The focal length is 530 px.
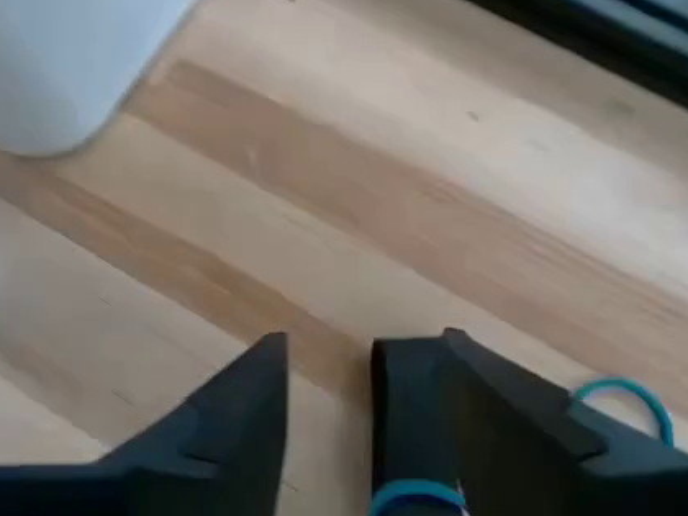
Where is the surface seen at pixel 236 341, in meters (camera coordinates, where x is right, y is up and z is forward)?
(-0.031, -0.024, 0.153)

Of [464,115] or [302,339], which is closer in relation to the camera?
[302,339]

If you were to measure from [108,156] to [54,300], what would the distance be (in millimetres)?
48

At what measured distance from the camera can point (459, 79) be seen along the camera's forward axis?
0.182 m

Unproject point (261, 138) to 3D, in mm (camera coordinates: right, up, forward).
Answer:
(-27, 39, 171)

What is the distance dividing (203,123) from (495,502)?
13.9cm

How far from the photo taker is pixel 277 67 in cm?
17.8

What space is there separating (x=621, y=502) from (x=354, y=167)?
0.132 metres

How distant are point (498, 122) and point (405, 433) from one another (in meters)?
0.106

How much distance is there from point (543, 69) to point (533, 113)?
0.018 metres

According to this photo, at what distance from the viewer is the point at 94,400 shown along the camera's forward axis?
5.74 inches

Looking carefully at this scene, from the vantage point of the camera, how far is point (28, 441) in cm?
14.1

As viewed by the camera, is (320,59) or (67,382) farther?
(320,59)

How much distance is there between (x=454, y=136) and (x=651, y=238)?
70 millimetres

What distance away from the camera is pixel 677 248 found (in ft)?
0.565

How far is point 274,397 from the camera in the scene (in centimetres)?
7.9

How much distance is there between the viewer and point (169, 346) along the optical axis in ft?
0.497

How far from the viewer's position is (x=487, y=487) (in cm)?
7.9

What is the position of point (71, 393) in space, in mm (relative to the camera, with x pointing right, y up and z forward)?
(-77, -39, 146)

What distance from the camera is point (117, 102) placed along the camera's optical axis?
0.166m

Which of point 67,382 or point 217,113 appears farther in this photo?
point 217,113
